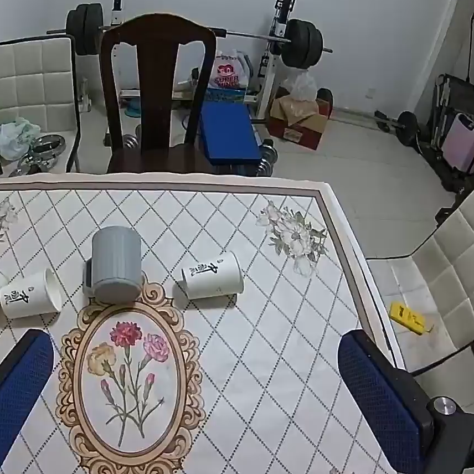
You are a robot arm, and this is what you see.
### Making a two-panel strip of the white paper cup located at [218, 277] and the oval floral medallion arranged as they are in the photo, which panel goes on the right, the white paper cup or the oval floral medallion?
the white paper cup

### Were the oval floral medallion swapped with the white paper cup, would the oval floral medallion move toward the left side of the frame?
no

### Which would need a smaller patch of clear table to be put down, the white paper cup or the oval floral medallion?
the white paper cup

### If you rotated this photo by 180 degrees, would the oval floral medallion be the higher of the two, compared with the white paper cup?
yes

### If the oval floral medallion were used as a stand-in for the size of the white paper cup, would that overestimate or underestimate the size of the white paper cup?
overestimate

